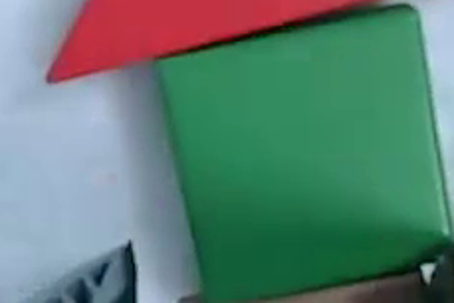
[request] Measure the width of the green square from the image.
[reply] 3.4 centimeters.
